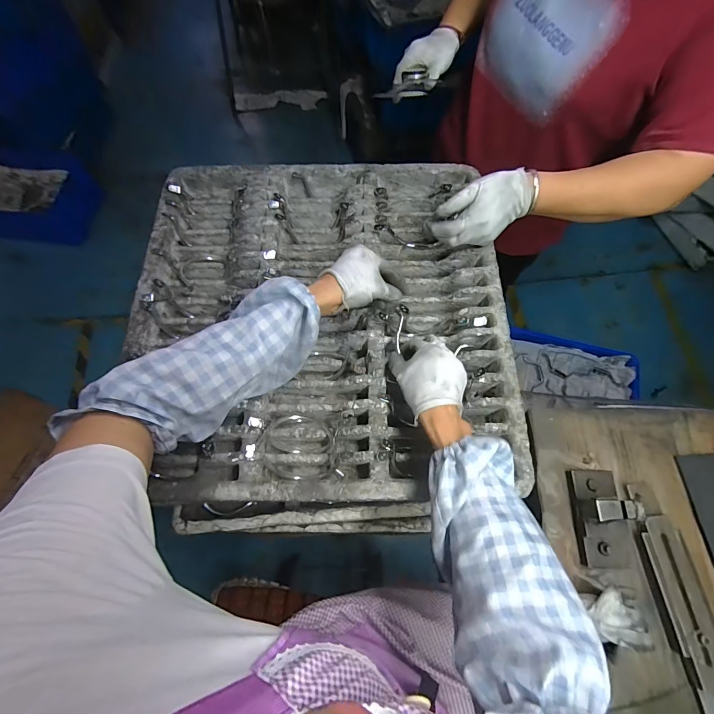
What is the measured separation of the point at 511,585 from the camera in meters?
0.30

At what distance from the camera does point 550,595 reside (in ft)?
0.99

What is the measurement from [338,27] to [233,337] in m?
2.26

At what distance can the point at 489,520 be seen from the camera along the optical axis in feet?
1.12

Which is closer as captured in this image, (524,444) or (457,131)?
(524,444)

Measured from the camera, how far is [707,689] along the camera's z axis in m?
0.47

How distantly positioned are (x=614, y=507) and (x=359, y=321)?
0.43 metres

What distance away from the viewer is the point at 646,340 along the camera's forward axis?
1.57 meters

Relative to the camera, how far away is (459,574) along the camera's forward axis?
33.3 cm

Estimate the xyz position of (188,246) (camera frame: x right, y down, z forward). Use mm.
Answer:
(-287, -188, 616)

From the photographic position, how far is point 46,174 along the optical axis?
5.847ft

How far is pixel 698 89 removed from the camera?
0.44 m

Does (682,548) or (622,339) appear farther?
(622,339)

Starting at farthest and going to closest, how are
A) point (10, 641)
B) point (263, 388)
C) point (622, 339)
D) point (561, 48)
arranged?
1. point (622, 339)
2. point (561, 48)
3. point (263, 388)
4. point (10, 641)

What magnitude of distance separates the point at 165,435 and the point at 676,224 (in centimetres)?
217.6

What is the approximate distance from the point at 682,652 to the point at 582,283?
58.55 inches

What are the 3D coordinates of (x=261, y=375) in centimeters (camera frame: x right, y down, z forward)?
(-11.6, 2.2, 43.8)

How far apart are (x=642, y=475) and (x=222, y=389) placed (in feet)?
2.11

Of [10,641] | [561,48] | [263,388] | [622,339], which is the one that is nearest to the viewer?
[10,641]

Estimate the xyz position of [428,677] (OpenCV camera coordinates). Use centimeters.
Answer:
(9.9, 44.1, 49.8)

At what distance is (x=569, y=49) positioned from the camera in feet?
1.63

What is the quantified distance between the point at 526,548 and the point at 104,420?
0.39 metres

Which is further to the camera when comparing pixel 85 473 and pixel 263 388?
pixel 263 388
